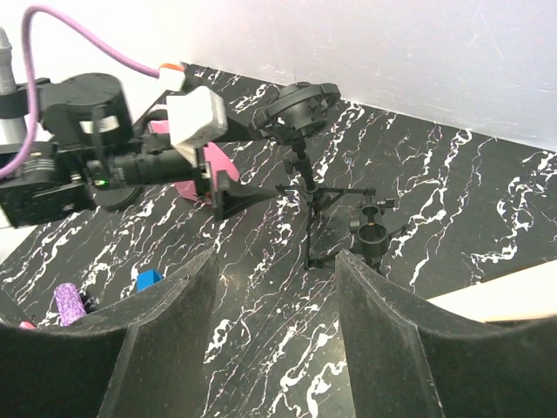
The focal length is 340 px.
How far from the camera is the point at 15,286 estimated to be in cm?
69.3

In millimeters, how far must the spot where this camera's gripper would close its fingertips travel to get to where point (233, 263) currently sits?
456

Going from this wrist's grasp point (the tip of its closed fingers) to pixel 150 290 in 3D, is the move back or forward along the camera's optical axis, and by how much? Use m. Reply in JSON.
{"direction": "back", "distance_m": 0.052}

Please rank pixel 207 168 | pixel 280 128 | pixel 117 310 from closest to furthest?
1. pixel 117 310
2. pixel 280 128
3. pixel 207 168

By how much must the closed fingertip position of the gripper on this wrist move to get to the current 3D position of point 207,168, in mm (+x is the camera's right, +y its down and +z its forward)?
(-76, -67, 221)

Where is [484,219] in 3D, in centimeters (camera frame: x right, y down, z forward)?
(31.8, 1.1, 52.4)

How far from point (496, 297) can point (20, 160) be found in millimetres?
410

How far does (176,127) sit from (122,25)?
686 millimetres

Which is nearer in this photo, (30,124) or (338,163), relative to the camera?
(30,124)

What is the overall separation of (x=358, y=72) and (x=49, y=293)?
2.430 ft

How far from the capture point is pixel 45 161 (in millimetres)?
331

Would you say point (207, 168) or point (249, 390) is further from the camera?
point (249, 390)

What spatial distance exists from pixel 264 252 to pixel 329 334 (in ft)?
0.576

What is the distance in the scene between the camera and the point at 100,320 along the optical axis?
7.4 centimetres

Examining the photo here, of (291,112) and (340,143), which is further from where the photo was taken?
(340,143)

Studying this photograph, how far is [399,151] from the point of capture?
0.629m

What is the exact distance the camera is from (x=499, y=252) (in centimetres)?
49.4

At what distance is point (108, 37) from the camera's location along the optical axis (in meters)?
0.796

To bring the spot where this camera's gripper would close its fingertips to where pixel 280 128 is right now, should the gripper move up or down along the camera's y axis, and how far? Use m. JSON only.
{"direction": "up", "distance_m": 0.099}

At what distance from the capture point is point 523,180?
540 millimetres

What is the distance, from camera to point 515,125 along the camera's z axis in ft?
1.839

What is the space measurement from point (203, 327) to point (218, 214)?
0.286 meters

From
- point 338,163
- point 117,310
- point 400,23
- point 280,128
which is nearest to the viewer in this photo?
point 117,310

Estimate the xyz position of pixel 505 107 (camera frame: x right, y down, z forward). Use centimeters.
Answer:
(36.6, -17.0, 54.6)

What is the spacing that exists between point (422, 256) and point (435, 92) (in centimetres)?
29.4

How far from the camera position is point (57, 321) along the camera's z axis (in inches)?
24.54

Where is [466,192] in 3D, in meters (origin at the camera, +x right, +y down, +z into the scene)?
(0.306, -0.032, 0.554)
